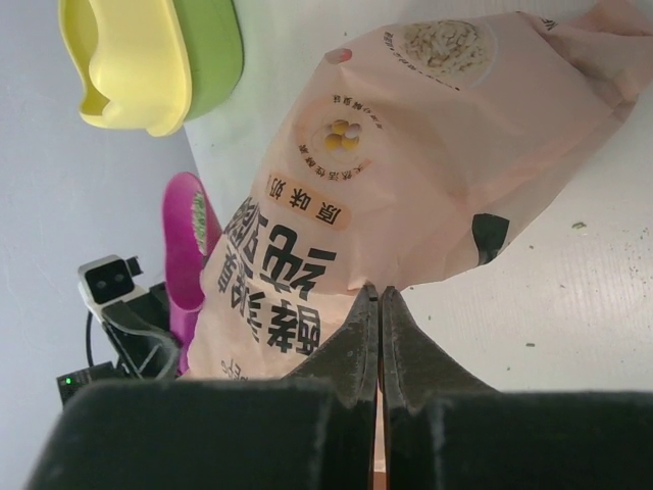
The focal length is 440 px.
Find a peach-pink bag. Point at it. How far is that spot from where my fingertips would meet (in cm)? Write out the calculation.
Where the fingertips would meet: at (381, 295), depth: about 14.9 cm
Peach-pink bag: at (453, 114), depth: about 15.7 cm
Forward = object depth - fingertip depth = 15.7 - 14.9 = 0.8 cm
Right of the fingertips: about 2.6 cm
Down from the fingertips: about -6.4 cm
Distance = sqrt(forward^2 + right^2 + down^2) = sqrt(0.8^2 + 2.6^2 + (-6.4)^2) = 7.0 cm
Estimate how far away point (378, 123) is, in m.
0.154
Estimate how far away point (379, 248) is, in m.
0.147
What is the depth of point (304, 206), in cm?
15.6
